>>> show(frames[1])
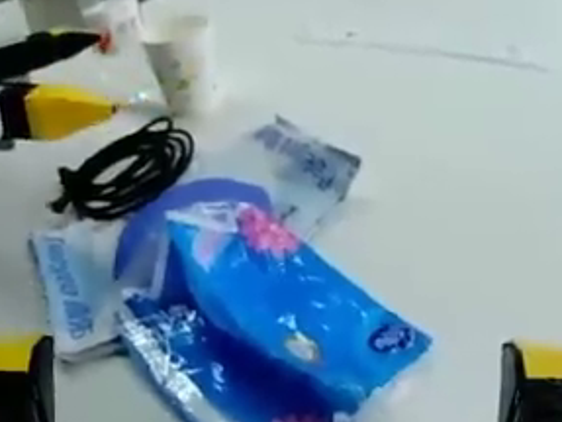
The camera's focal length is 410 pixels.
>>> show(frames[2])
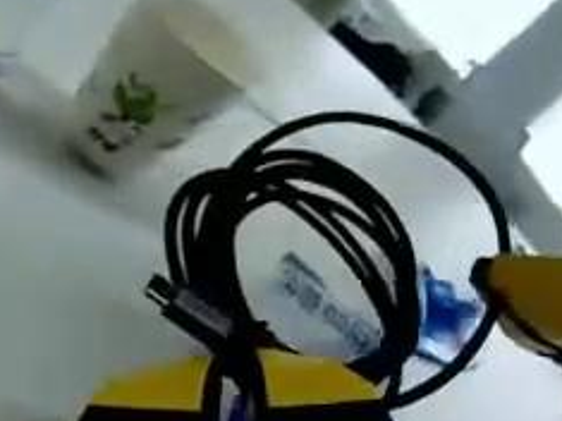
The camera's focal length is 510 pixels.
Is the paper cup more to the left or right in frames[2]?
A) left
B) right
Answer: A
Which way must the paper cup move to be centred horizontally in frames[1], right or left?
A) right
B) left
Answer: A
